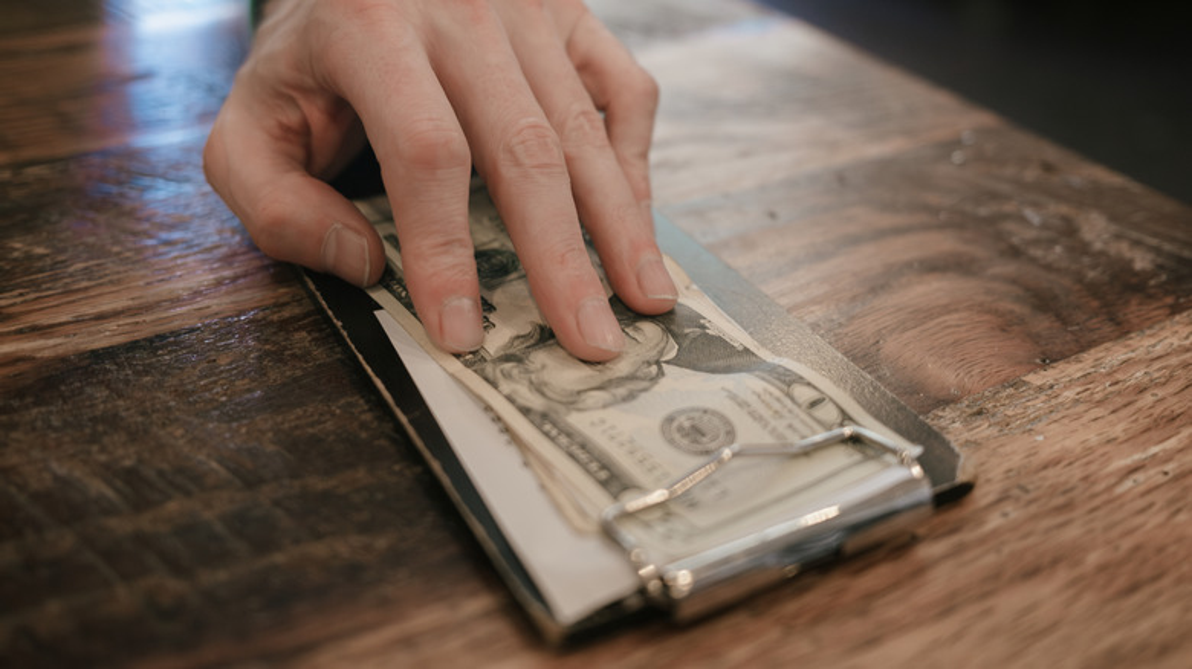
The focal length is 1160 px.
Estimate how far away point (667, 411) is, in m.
0.30
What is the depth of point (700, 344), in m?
0.33
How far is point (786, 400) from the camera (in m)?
0.30
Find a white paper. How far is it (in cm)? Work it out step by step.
Location: (517, 497)
Opposite edges: (376, 313), (602, 604)
Size in the image = sqrt((602 - 376)^2 + (604 - 313)^2) = 368 px
True size ≈ 8.5 cm
Depth = focal length * true size / size in the image = 1160 * 8.5 / 368 = 26.8 cm
